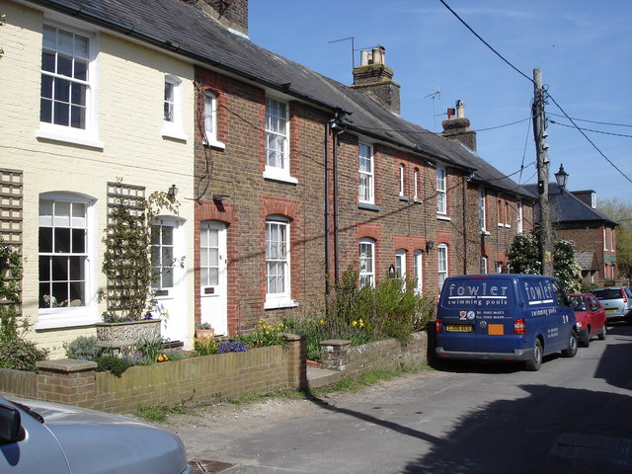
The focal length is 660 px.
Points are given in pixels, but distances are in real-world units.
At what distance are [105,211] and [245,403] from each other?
3.72 m

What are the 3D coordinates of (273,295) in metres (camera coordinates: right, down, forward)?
(-0.93, 1.27, 14.24)

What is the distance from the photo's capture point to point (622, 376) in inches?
489

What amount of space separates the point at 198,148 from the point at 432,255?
1154 cm

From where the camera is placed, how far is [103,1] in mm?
11367

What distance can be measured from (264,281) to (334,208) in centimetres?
320

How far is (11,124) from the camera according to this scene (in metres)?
9.12

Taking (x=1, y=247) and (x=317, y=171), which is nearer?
(x=1, y=247)

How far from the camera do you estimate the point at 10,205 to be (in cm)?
900

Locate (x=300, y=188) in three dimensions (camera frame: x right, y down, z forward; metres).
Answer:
(-0.35, -1.11, 14.94)

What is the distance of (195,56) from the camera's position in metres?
11.8

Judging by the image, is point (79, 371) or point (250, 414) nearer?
point (79, 371)

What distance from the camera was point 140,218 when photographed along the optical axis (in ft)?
35.4

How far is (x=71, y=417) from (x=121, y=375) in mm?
4637

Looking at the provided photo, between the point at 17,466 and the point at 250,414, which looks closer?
the point at 17,466

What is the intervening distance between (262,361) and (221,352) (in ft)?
2.35

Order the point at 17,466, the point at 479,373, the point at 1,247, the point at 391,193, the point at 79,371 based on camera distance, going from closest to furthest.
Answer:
the point at 17,466, the point at 79,371, the point at 1,247, the point at 479,373, the point at 391,193

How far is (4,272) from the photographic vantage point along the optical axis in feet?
29.2

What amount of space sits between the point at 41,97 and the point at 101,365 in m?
4.32

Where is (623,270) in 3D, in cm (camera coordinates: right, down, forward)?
(2613, 281, 5575)

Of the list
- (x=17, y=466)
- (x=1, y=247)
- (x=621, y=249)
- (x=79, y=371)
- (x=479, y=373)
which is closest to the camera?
(x=17, y=466)

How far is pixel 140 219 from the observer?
1080 cm

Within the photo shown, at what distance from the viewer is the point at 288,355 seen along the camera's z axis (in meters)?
10.5
